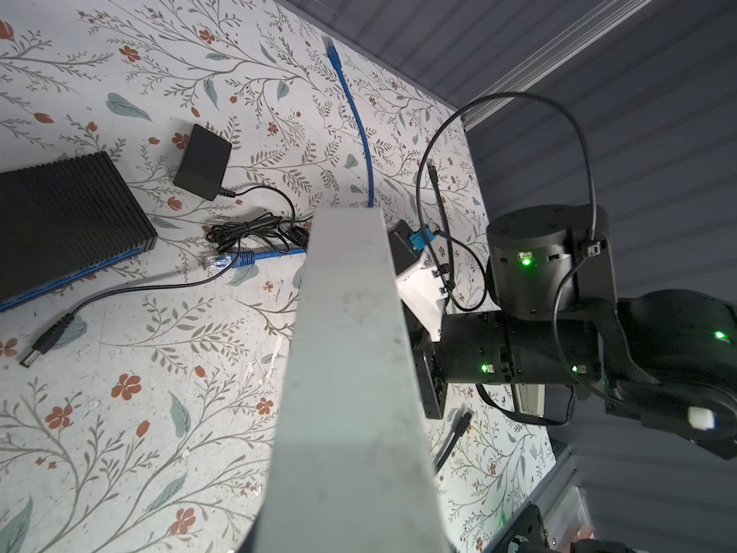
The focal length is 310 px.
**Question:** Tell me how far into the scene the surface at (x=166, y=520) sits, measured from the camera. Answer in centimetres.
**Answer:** 20.0 centimetres

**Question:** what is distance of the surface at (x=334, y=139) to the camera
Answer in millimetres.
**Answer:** 419 millimetres

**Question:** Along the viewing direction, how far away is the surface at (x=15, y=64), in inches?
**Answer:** 7.9 inches

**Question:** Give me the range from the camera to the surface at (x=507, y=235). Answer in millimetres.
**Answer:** 220 millimetres

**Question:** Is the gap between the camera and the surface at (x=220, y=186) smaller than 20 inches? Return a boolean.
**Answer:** true

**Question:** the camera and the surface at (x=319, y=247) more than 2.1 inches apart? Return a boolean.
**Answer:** true

